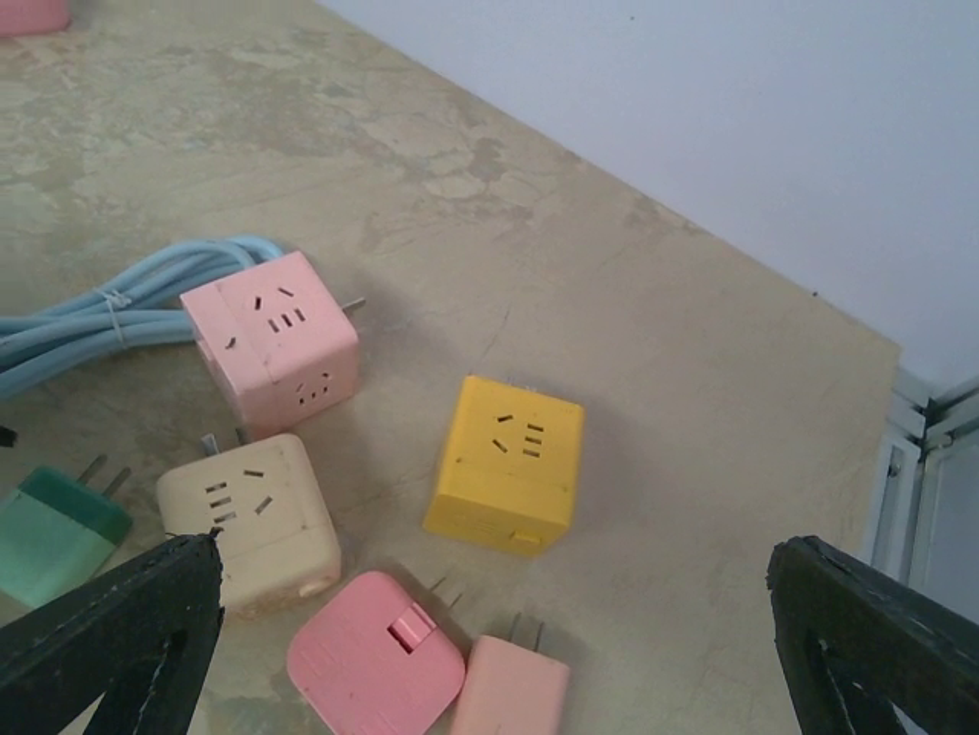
- Would shifting the gripper slightly leftward, as seen by the camera, bring it nearer to the white plug seen at (256, 490)?
- yes
- If the white plug seen at (256, 490) were slid right in the camera's view with the gripper held still, would the two get closer?
- yes
- Looking from the camera, where would a wedge on the yellow socket cube seen at (508, 473) stop it from drifting sideways into the green charger seen at (63, 527), left or right?
- left
- If the robot turned its wrist camera as little as possible so that the green charger seen at (63, 527) just slipped out of view, would it turn right or left?
- right
